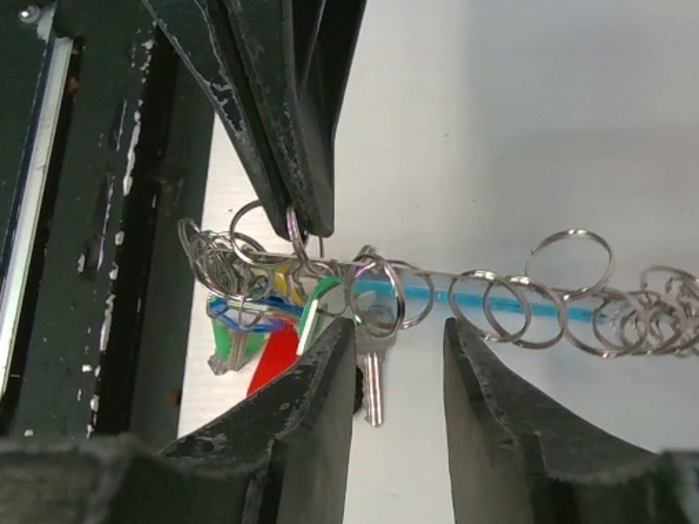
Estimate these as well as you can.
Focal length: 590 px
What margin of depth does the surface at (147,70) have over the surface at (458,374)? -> 22.7 cm
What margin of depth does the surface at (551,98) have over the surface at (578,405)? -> 4.0 cm
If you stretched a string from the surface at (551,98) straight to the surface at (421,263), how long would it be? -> 10.6 cm
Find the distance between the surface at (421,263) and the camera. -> 27.8 cm
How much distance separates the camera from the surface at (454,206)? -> 28.2 cm
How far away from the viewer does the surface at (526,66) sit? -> 29.4 cm
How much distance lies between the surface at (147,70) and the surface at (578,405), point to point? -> 28.1 cm
